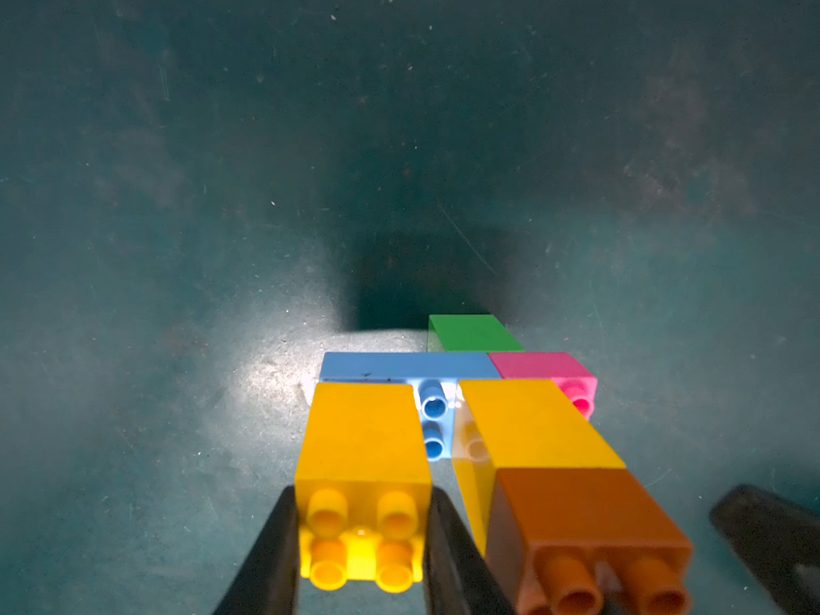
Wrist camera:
In terms of distance from the camera, is the pink brick at [529, 365] closer or farther than the yellow brick at [363, 478]?
A: closer
B: farther
B
To bring the yellow brick at [363, 478] to the pink brick at [529, 365], is the motion to the right or to the left in the image?
A: right
B: left
A
Is the green brick at [462, 334] supposed to come closer to the camera or go farther from the camera to get to the yellow brick at [363, 478]?
A: farther
B: closer
B
The yellow brick at [363, 478] stays where it is. Does the green brick at [462, 334] need to move up or down in the image to get there?
A: up
B: down
B
To head to the pink brick at [529, 365], should the yellow brick at [363, 478] move down or up in the image?
A: up
B: down
A
Is the yellow brick at [363, 478] slimmer than 1.5 cm?
A: Yes
B: No
B
